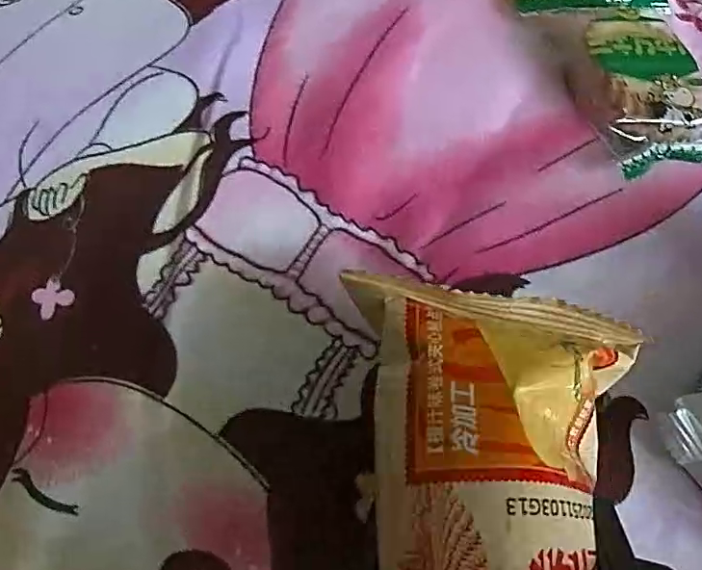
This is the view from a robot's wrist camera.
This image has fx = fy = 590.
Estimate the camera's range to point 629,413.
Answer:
~14.2 cm
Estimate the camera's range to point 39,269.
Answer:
~13.6 cm
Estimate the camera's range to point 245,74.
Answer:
~16.2 cm
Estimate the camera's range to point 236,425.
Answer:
~13.0 cm
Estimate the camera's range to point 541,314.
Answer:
~11.2 cm
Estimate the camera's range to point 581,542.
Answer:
~8.4 cm
